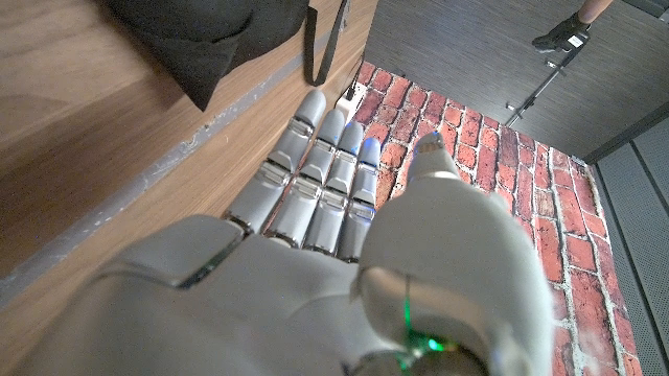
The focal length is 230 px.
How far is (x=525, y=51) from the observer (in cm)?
137.1

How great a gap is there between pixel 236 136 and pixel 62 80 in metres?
0.169

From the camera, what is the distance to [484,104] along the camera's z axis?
5.303 feet

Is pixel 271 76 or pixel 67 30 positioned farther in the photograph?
pixel 271 76

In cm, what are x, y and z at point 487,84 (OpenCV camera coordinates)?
(98.6, -68.5, 153.7)

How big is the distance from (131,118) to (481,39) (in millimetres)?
1806

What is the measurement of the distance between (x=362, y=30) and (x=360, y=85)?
0.154 meters

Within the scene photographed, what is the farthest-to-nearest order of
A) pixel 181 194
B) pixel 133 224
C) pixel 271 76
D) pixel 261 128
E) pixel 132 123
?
pixel 261 128 → pixel 271 76 → pixel 181 194 → pixel 133 224 → pixel 132 123

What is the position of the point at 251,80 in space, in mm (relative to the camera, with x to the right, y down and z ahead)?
(-100, -123, 267)

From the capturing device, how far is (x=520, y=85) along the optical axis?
58.16 inches

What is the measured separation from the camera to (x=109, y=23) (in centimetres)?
13.1

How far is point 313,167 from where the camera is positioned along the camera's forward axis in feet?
0.358

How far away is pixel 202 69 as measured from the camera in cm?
16.3

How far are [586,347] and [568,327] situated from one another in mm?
38

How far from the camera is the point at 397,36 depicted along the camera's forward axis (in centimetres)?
155.6

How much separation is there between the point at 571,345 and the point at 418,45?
161.2cm

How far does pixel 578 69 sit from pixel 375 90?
54.52 inches

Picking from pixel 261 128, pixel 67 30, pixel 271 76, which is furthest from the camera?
pixel 261 128

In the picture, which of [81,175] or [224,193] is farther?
[224,193]

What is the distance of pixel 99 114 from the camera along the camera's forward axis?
0.481 ft

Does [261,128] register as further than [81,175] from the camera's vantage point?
Yes

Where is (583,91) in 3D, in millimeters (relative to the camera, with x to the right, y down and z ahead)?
(1464, -578, 1387)

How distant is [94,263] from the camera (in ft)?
0.625
